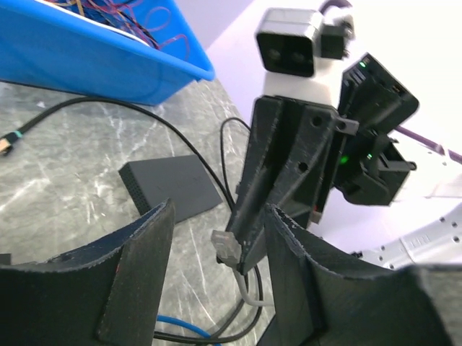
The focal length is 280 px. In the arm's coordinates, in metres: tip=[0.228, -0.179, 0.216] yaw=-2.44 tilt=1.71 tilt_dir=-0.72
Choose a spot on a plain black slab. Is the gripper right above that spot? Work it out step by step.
Plain black slab: at (170, 189)
Where the gripper would land: (52, 323)
Gap right in the image ≈ 0.059 m
Gap up in the image ≈ 0.199 m
Image right, in the arm's axes = (cos(yaw), sin(yaw)) = (cos(-2.44), sin(-2.44)) = (-0.764, -0.645)
Image up, in the arm's axes = (-sin(yaw), cos(yaw)) = (0.645, -0.764)
Move = gap right · image right + gap up · image up = 0.059 · (-0.764, -0.645) + 0.199 · (0.645, -0.764) = (0.083, -0.190) m
Target = tip + move = (0.228, -0.179) + (0.083, -0.190) = (0.311, -0.369) m
Distance to move = √(0.083² + (-0.190)²) = 0.207 m
Lined up (within 0.02 m)? 0.207 ≥ 0.02, so no
